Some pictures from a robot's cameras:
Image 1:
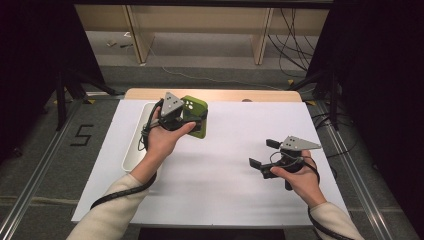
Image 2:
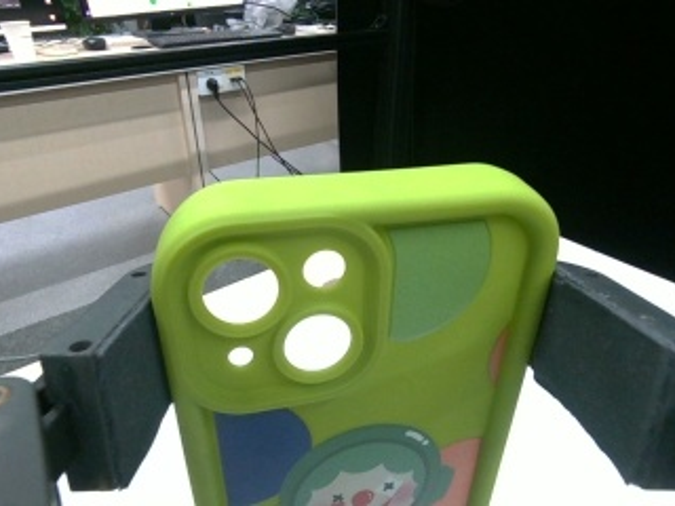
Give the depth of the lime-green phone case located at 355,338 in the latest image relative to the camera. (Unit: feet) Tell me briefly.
0.3 feet, roughly.
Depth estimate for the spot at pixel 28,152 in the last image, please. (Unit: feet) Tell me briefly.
4.3 feet.
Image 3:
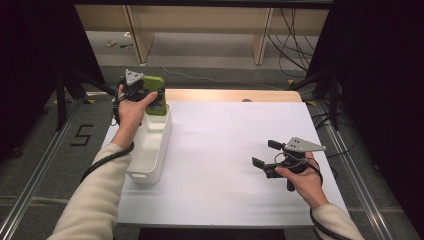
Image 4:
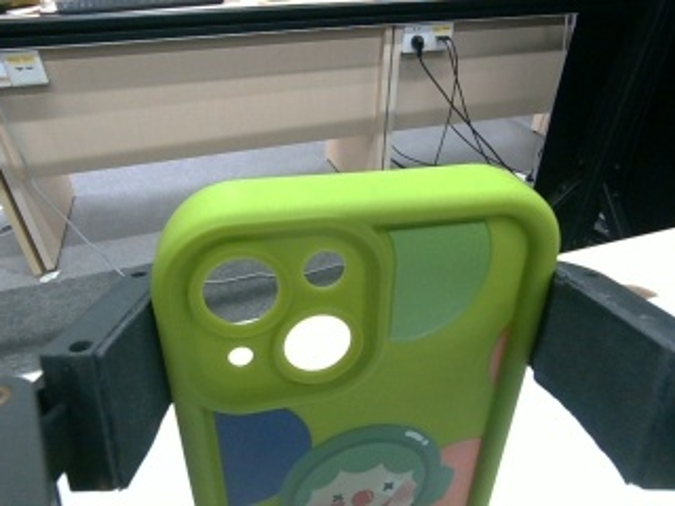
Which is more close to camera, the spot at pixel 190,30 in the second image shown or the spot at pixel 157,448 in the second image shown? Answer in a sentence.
It looks like the spot at pixel 157,448 in the second image shown is nearer.
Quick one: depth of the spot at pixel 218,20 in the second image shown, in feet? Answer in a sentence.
The spot at pixel 218,20 in the second image shown sits about 5.8 feet away.
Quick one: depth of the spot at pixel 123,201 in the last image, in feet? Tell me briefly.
Roughly 6.4 feet.
